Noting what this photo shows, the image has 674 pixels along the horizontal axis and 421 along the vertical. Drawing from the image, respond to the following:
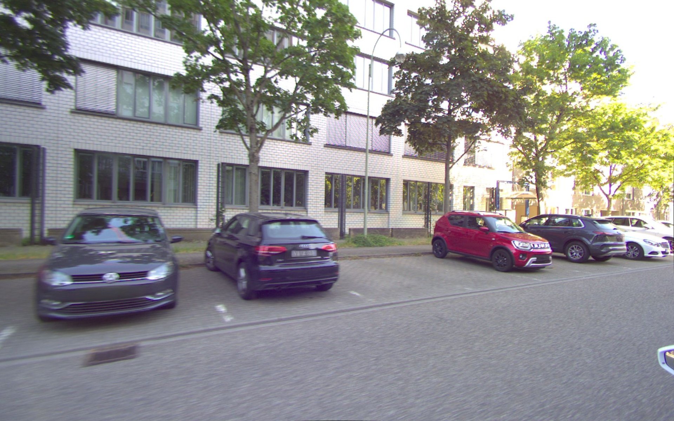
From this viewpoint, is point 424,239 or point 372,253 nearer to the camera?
point 372,253

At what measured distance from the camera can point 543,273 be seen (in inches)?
360

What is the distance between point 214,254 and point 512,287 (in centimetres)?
679

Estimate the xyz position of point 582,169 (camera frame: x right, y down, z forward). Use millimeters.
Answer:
(16021, -2771, 22769)

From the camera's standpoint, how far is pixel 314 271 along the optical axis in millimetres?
5937

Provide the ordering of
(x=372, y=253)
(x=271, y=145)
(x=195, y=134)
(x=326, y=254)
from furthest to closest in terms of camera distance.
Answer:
(x=271, y=145)
(x=195, y=134)
(x=372, y=253)
(x=326, y=254)

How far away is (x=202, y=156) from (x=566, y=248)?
603 inches

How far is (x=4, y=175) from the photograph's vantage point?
16.7 m

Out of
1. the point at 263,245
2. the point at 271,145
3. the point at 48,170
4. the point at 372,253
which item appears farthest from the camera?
the point at 271,145

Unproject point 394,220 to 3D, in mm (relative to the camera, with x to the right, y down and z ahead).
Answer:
(3473, 449, 21910)

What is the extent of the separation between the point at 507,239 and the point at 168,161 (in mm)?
14371

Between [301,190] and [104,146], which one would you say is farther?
[301,190]

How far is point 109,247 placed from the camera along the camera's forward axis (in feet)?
15.8

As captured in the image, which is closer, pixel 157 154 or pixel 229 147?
pixel 157 154

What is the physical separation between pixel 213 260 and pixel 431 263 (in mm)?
6167

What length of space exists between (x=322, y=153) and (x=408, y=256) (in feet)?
31.2

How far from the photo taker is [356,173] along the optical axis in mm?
20408

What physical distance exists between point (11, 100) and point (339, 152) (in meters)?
14.1

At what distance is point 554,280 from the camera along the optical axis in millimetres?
8263

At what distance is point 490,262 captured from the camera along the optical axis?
10.9 m

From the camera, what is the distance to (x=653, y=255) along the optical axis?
1382cm

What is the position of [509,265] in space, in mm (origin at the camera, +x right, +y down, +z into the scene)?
(4643, 1378, 9441)

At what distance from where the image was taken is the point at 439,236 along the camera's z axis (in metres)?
12.0
